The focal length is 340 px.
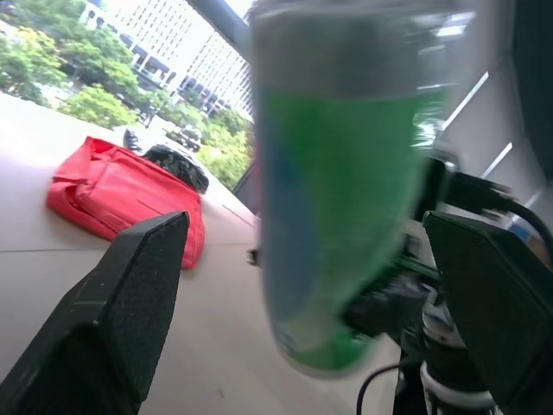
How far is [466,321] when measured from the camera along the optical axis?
0.082 meters

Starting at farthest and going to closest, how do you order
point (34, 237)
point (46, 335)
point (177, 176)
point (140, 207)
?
point (177, 176)
point (140, 207)
point (34, 237)
point (46, 335)

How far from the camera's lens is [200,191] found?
731mm

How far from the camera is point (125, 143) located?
0.671 metres

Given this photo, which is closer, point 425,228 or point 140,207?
point 425,228

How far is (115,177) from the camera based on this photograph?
1.622 ft

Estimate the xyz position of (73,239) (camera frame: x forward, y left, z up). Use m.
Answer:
(0.368, 0.222, -0.034)

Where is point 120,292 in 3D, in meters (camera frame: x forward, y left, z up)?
(0.061, 0.028, -0.015)

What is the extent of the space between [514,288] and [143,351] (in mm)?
75

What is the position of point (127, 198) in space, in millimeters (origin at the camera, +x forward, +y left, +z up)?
(466, 205, 14)

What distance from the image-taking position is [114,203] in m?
0.427

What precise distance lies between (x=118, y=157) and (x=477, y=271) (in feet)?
1.883

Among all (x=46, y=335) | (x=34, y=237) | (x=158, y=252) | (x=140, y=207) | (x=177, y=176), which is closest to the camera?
(x=46, y=335)

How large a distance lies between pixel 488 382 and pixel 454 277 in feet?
0.081

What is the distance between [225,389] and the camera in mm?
314

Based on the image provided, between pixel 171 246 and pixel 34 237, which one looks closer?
pixel 171 246

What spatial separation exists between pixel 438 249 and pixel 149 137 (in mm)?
716

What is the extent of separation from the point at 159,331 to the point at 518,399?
76 millimetres

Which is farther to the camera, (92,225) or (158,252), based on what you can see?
(92,225)

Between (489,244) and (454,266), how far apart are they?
0.051 feet

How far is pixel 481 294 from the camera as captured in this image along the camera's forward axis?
0.074m

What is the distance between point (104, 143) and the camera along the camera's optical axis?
1.829 ft

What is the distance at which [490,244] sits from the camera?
0.072m
